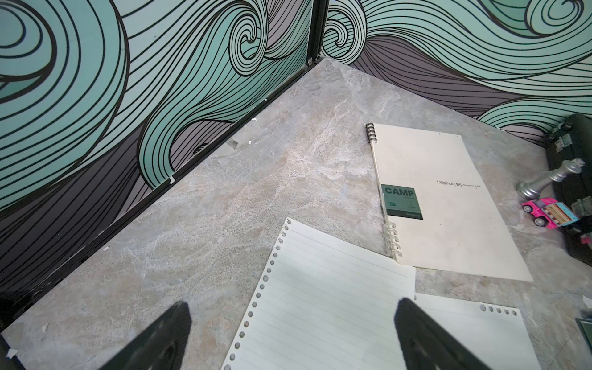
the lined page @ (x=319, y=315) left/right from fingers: 3.1 centimeters right
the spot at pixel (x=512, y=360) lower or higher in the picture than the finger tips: lower
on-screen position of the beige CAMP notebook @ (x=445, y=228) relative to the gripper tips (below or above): above
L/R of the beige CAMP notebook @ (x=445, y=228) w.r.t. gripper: right
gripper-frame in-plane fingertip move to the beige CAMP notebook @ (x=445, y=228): 22.6 centimeters right, 9.8 centimeters down
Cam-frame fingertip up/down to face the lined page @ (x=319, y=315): down
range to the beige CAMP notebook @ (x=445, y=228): 30.5 centimeters
